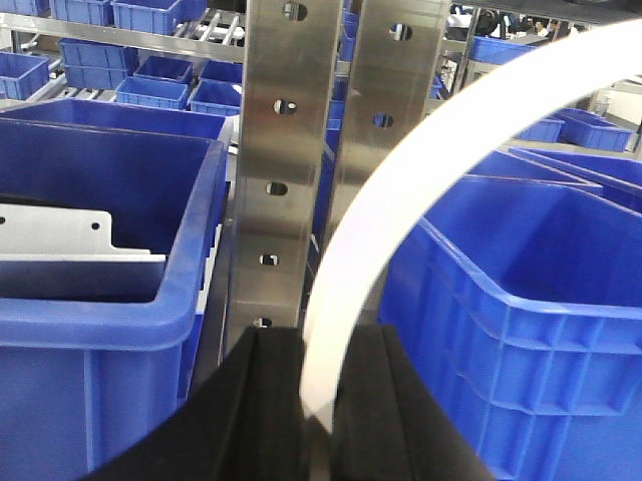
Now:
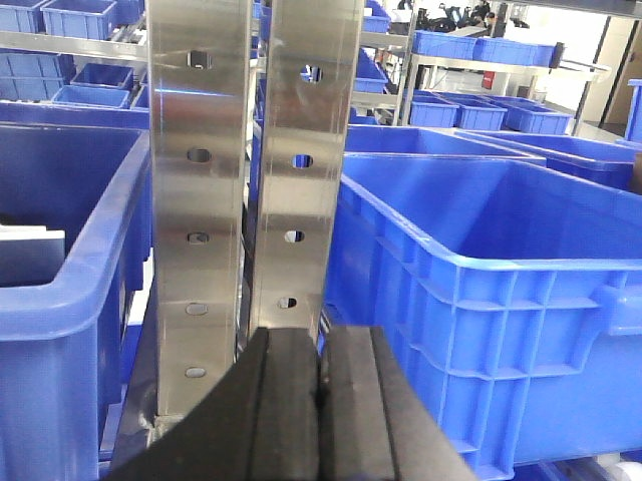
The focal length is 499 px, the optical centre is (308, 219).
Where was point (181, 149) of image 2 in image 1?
[261, 183]
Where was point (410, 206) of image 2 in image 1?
[461, 228]
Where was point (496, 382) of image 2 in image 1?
[537, 417]
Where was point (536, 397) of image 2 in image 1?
[575, 434]
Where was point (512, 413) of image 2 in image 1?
[550, 447]
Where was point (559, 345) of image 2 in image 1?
[602, 387]
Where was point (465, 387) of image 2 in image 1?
[507, 418]
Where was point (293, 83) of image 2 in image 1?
[369, 135]
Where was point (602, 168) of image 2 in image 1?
out of view
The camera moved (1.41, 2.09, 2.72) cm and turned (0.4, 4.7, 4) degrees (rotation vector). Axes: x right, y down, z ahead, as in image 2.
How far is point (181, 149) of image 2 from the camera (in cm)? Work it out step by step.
Same point in image 1: (261, 183)
Lens distortion: small
With the camera's turn undone = (261, 183) rotated by (-0.4, -4.7, -4) degrees = (217, 191)
Parallax in y = 191 - 149 = 42 px
Pixels from centre = 191 - 219 = -28 px
Depth = (focal length * move down - pixels from centre * move ahead) / parallax = (499 * 2.09 - (-28) * 2.72) / 42 = (1042.91 - (-76.16)) / 42 = 1119.07 / 42 = 26.6 cm
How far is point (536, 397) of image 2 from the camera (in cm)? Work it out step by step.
Same point in image 1: (575, 434)
Lens distortion: small
With the camera's turn undone = (575, 434) rotated by (-0.4, -4.7, -4) degrees = (539, 412)
Parallax in y = 412 - 397 = 15 px
Pixels from centre = 412 - 219 = 193 px
Depth = (focal length * move down - pixels from centre * move ahead) / parallax = (499 * 2.09 - 193 * 2.72) / 15 = (1042.91 - 524.96) / 15 = 517.95 / 15 = 34.5 cm
